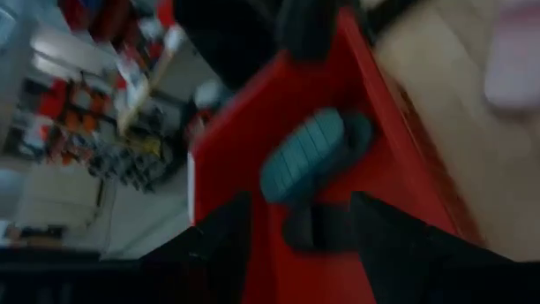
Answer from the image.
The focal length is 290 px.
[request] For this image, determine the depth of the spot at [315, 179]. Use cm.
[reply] 56.7
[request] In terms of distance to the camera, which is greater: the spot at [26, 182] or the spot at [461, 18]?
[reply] spot at [26, 182]
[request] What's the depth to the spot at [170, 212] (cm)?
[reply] 340.5
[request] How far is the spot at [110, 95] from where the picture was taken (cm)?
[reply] 321.5
